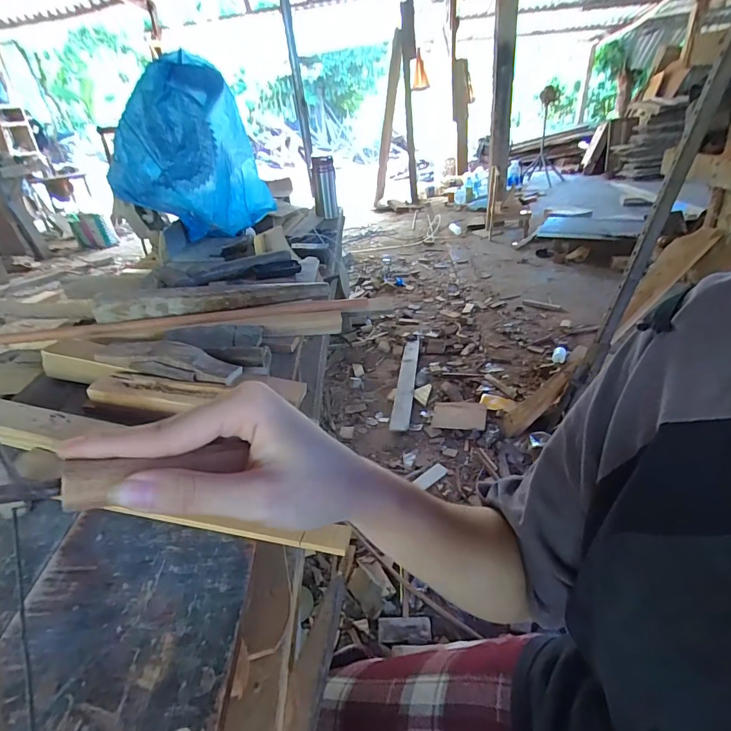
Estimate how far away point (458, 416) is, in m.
1.57
